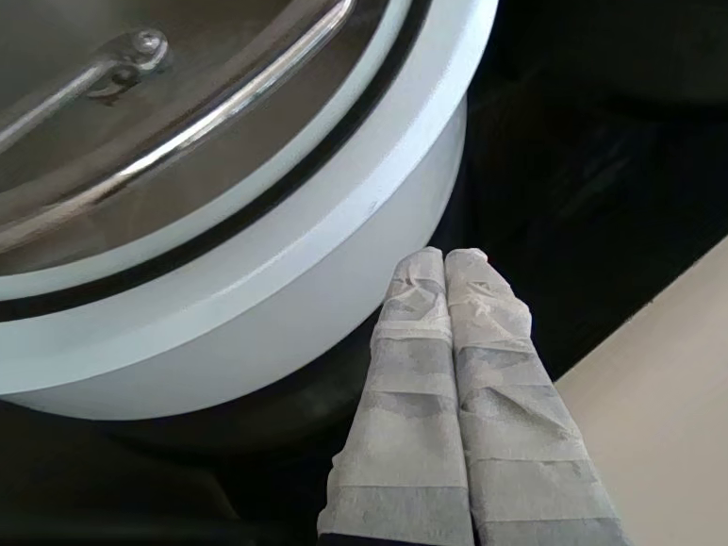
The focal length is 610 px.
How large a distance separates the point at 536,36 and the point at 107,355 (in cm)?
31.1

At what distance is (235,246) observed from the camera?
7.24 inches

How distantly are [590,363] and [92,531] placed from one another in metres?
0.244

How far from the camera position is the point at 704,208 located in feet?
1.033

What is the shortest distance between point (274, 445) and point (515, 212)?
0.171 metres

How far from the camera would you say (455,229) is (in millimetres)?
325

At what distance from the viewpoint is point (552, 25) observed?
0.375 metres

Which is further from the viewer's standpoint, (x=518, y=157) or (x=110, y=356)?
(x=518, y=157)

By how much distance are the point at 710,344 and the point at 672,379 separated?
1.07 inches

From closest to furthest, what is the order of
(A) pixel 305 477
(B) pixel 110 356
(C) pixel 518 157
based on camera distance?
1. (B) pixel 110 356
2. (A) pixel 305 477
3. (C) pixel 518 157

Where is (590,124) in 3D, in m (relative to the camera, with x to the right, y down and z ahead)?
(0.126, -0.083, 0.344)

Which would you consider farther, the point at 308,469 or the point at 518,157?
the point at 518,157

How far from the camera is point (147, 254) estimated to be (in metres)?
0.185

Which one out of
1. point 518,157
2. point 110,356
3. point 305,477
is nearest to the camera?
point 110,356

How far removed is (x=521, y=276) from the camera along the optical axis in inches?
12.24

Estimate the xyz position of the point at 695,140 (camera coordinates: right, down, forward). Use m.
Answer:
(0.182, -0.072, 0.333)

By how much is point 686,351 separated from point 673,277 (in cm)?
3.8

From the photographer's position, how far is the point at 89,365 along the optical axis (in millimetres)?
177

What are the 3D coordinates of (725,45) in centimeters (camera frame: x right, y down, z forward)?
(20.9, -13.2, 35.4)

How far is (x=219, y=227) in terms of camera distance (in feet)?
0.612

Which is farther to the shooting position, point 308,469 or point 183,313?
point 308,469

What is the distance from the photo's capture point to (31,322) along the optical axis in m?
0.182

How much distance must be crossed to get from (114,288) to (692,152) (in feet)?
0.987
